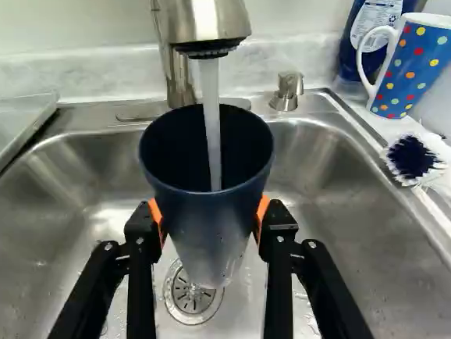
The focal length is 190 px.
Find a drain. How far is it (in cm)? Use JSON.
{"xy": [193, 296], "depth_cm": 33.8}
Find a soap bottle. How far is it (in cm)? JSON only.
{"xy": [376, 22], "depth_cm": 29.0}
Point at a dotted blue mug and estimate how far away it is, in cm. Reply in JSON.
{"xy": [411, 65], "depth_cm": 25.8}
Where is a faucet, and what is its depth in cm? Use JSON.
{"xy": [203, 3], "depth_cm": 9.5}
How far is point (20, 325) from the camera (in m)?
0.260
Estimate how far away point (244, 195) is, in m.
0.086
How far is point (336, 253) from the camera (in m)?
0.319
